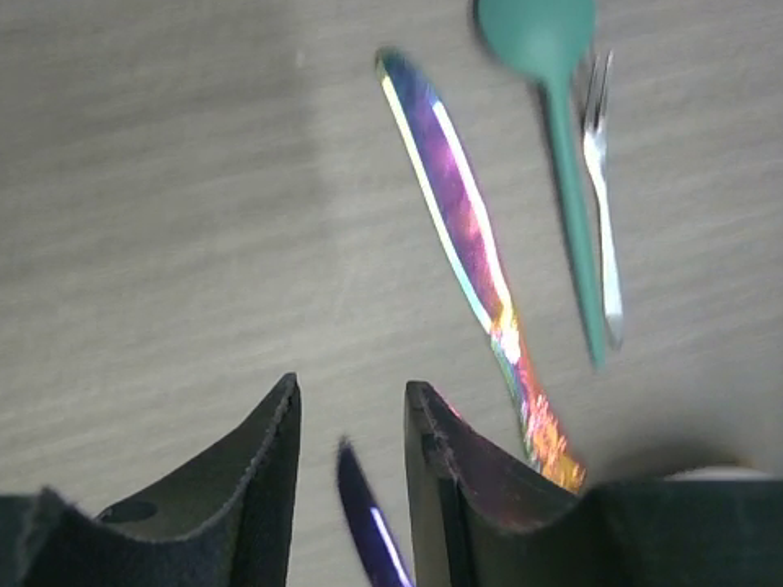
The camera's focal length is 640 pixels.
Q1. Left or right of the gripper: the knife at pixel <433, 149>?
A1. Right.

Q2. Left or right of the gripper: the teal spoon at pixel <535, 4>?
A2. Right.

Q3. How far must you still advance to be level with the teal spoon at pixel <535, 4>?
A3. 14.4 cm.

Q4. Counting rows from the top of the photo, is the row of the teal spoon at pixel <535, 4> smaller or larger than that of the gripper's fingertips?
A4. Smaller.

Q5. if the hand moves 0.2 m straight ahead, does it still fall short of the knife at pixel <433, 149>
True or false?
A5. False.

